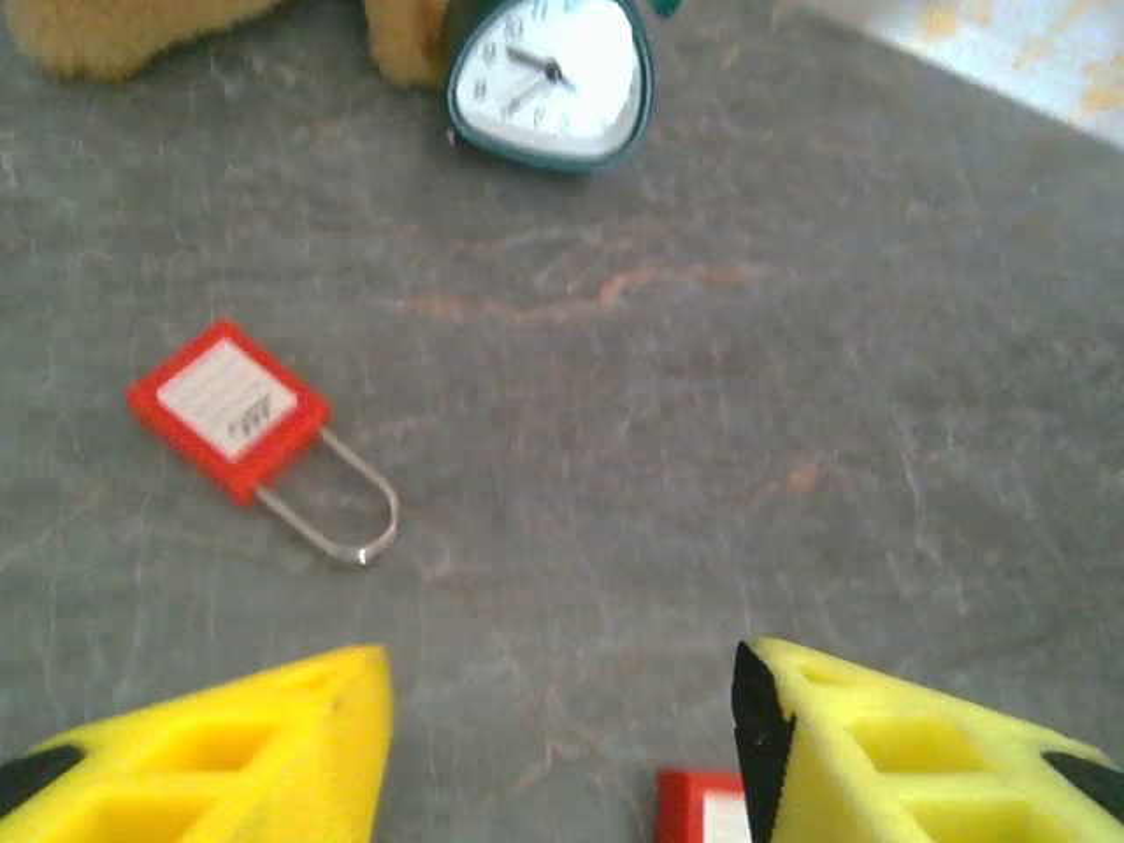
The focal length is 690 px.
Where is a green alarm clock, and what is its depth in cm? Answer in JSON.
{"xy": [552, 78], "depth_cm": 27.7}
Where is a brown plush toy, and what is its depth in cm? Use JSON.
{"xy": [83, 39], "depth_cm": 23.9}
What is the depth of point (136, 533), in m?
0.204
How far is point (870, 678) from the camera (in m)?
0.077
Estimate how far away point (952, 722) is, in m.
0.068
